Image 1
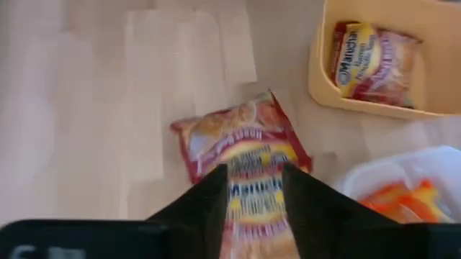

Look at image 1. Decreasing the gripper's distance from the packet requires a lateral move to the right.
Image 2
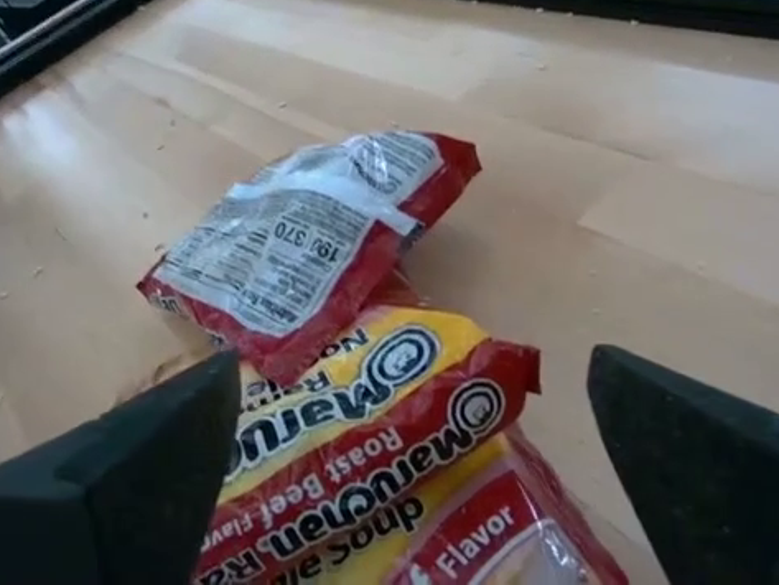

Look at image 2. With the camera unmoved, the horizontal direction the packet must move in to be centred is right.
